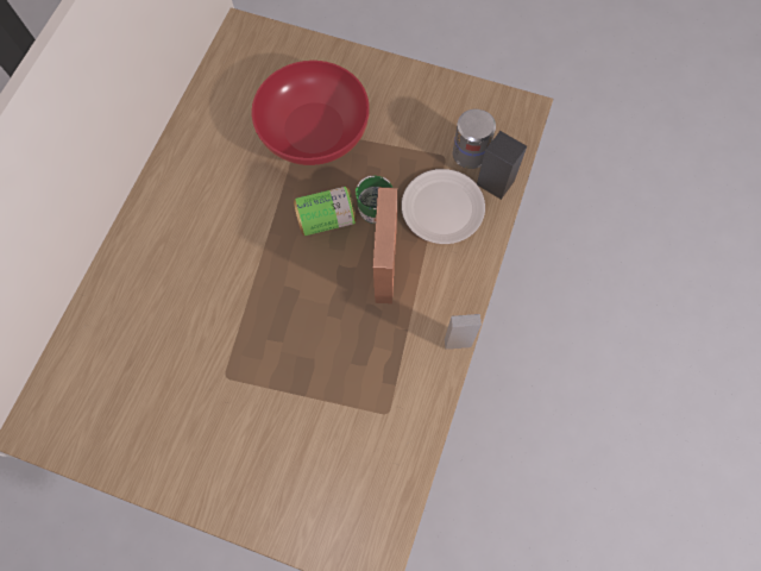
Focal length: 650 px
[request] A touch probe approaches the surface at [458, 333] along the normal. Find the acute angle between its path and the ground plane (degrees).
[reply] 0 degrees
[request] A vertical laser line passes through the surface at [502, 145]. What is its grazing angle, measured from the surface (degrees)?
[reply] 90 degrees
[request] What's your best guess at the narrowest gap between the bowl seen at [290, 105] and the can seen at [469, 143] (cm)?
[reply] 17.8 centimetres
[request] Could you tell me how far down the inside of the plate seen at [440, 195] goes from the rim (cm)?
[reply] 0.9 centimetres
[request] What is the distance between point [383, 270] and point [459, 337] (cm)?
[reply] 18.4 centimetres
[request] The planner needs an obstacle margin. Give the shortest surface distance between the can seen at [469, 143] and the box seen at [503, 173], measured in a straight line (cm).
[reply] 1.2 centimetres
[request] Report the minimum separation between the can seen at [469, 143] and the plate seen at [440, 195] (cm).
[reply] 1.9 centimetres
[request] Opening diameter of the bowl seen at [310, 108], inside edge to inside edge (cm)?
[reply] 22.9 centimetres
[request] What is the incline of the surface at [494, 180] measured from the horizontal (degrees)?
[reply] 90 degrees
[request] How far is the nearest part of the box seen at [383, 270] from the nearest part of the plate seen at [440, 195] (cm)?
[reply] 2.6 centimetres
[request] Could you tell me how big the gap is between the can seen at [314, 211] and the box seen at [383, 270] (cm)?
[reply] 4.6 centimetres
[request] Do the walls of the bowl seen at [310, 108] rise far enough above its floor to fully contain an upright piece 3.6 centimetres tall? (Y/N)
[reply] Y
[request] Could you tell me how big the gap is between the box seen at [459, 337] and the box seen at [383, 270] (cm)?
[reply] 12.0 centimetres
